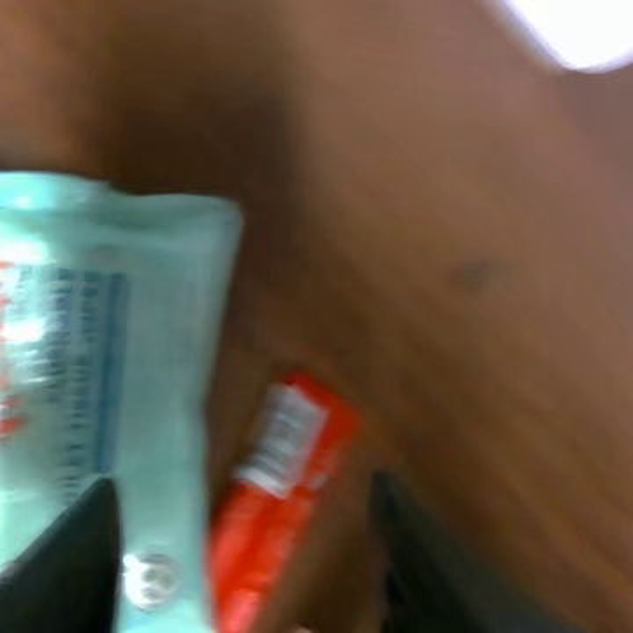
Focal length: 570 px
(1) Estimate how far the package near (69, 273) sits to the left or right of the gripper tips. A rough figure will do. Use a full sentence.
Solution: I need to move sideways to line up with the package near (69, 273), and the move is 41 millimeters left.
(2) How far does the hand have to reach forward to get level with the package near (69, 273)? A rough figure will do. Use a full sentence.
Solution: Along the gripper's pointing direction, the package near (69, 273) lies ahead of the fingertips by 60 millimeters.
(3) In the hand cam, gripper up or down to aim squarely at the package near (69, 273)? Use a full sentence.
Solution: Per the wrist feed, pointing the jaws at the package near (69, 273) needs a move up.
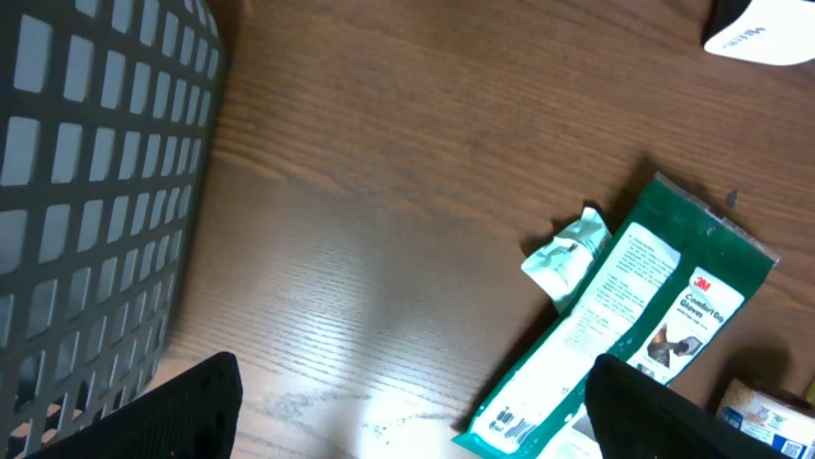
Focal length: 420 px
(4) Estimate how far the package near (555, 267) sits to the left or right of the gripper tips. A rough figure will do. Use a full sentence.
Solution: I need to move sideways to line up with the package near (555, 267), and the move is 127 millimeters right.
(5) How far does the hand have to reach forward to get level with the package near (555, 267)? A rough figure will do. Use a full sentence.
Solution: Along the gripper's pointing direction, the package near (555, 267) lies ahead of the fingertips by 235 millimeters.
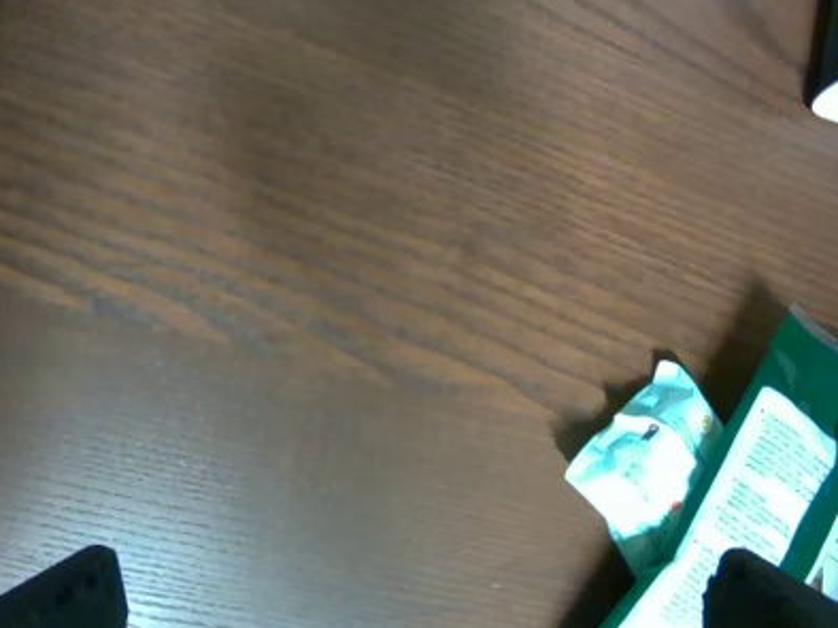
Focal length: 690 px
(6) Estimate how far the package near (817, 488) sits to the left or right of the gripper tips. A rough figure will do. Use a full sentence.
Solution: I need to move sideways to line up with the package near (817, 488), and the move is 196 millimeters right.
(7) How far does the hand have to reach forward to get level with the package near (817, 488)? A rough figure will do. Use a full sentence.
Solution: Along the gripper's pointing direction, the package near (817, 488) lies ahead of the fingertips by 192 millimeters.
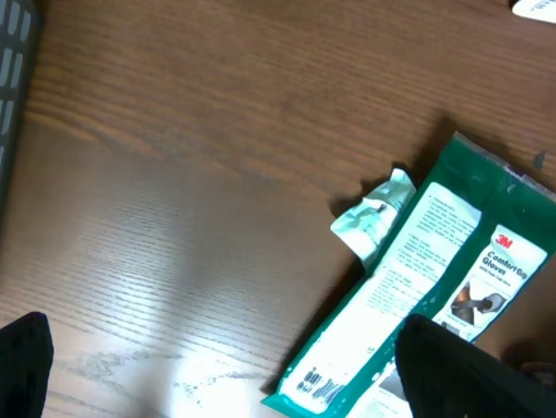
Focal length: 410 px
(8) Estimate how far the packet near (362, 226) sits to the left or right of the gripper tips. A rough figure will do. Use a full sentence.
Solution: I need to move sideways to line up with the packet near (362, 226), and the move is 125 millimeters right.
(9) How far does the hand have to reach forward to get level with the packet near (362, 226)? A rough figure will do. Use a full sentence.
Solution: Along the gripper's pointing direction, the packet near (362, 226) lies ahead of the fingertips by 236 millimeters.
